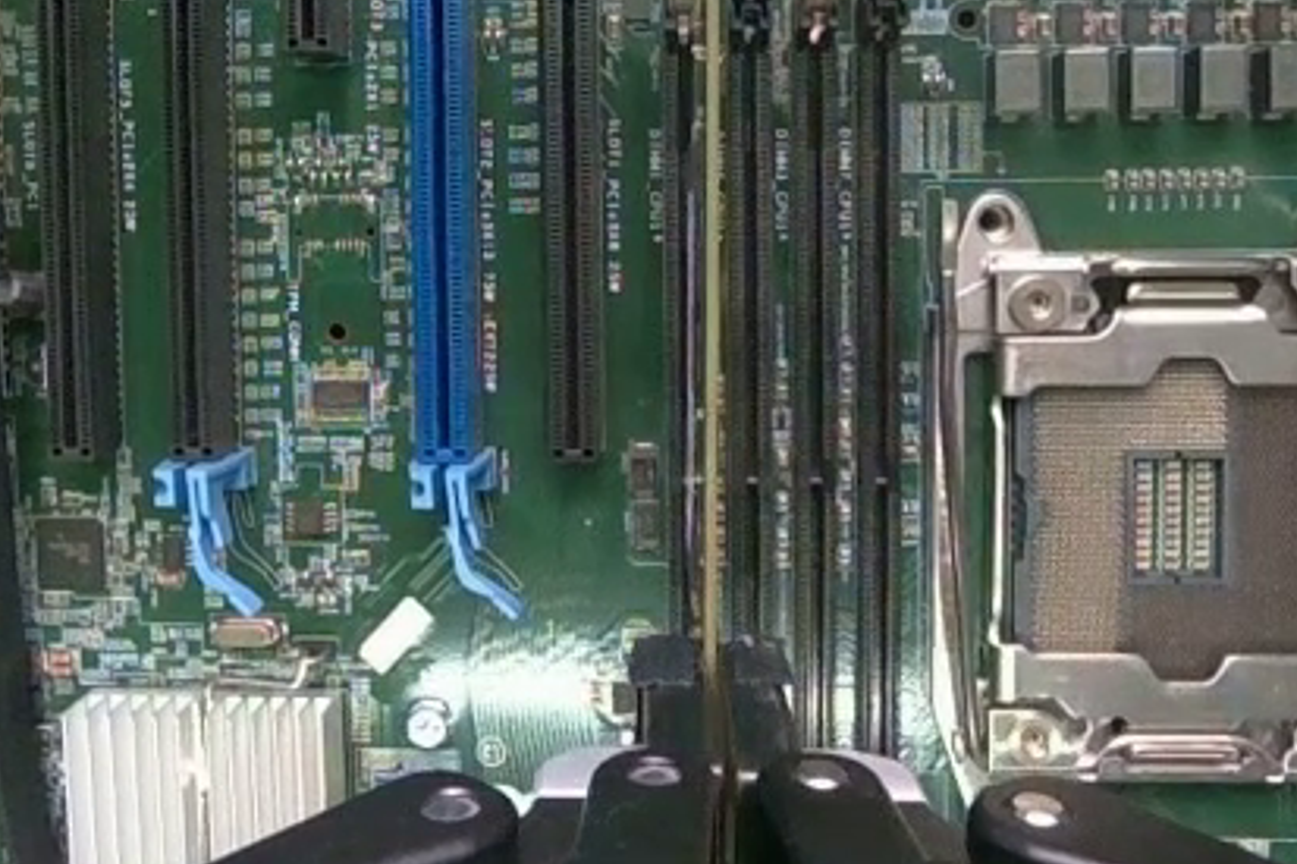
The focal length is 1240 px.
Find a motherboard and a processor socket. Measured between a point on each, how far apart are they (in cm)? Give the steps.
Motherboard: at (635, 142), depth: about 20.1 cm
Processor socket: at (1172, 447), depth: about 19.5 cm
Difference in the image plane: about 9.8 cm
Depth difference = 20.1 - 19.5 = 0.6 cm
Total distance = sqrt(difference in the image plane^2 + depth difference^2) = sqrt(9.8^2 + 0.6^2) = 9.8 cm
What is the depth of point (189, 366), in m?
0.203
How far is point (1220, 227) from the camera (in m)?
0.195
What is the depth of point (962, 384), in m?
0.197
